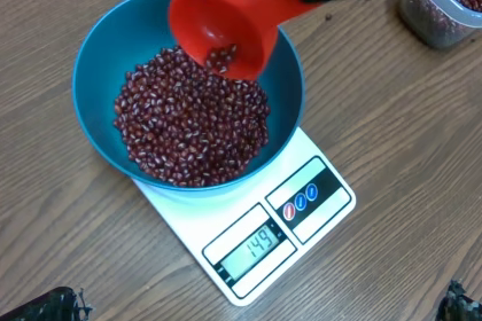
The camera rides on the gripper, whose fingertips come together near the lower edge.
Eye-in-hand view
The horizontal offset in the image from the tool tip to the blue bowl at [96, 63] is 13 cm to the left.
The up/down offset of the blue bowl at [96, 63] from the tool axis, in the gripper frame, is 3 cm up.
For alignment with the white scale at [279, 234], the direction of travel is right.
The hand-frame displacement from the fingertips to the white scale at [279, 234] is 1 cm to the right, 12 cm down and 21 cm forward.
